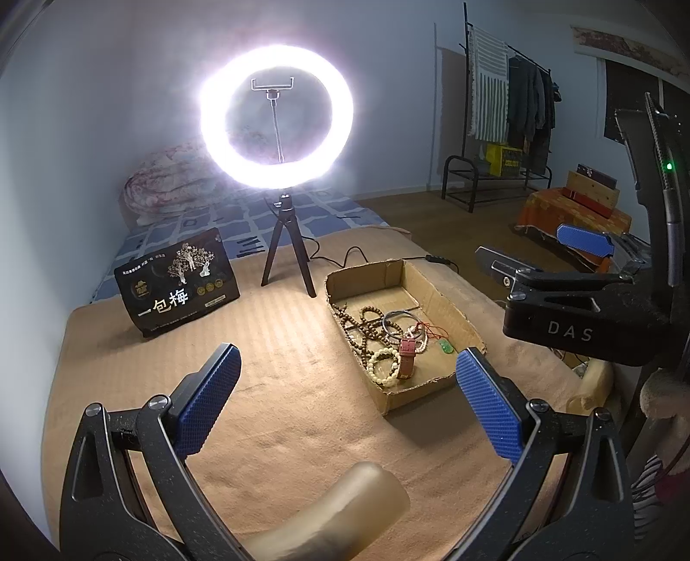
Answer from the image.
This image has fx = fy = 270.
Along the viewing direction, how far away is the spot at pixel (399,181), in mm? Roughly 2117 mm.
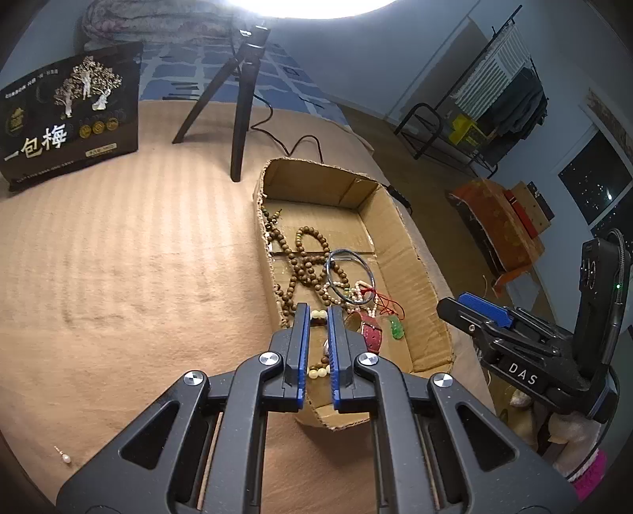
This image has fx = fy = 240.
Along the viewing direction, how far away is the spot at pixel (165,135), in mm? Roughly 290 mm.
